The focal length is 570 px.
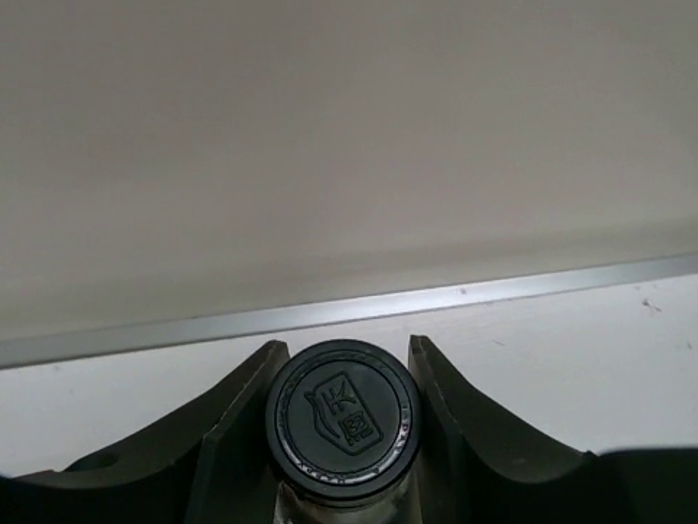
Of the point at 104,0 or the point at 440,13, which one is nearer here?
the point at 104,0

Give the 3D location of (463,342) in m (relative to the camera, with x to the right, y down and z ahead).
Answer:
(0.090, 0.063, 0.439)

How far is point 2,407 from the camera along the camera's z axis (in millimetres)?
417

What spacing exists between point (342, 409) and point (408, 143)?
0.24 meters

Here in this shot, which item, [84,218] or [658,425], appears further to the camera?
[658,425]

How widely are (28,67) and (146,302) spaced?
227 millimetres

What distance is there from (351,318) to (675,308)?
26.6 cm

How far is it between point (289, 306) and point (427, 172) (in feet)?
0.58

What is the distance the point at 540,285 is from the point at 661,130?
0.550ft

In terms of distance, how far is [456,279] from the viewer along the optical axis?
483 millimetres

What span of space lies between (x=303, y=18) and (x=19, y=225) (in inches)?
8.86

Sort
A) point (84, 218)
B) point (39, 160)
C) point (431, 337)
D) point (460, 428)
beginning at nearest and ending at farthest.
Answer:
point (460, 428) < point (39, 160) < point (84, 218) < point (431, 337)

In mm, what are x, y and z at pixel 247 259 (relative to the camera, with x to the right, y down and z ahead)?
(-73, -2, 413)

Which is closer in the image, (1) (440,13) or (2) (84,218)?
(1) (440,13)

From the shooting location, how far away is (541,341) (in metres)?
0.44

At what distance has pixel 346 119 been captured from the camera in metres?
0.31

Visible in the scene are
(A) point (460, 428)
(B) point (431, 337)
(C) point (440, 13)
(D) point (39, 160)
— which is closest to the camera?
(A) point (460, 428)

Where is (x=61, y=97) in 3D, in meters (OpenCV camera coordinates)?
(-0.136, -0.078, 0.274)

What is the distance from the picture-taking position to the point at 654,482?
0.102 ft

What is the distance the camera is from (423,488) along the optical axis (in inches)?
4.35

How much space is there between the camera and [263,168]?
0.33m

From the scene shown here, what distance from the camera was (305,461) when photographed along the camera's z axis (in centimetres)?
10.4

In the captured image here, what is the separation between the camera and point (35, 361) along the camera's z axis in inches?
17.49
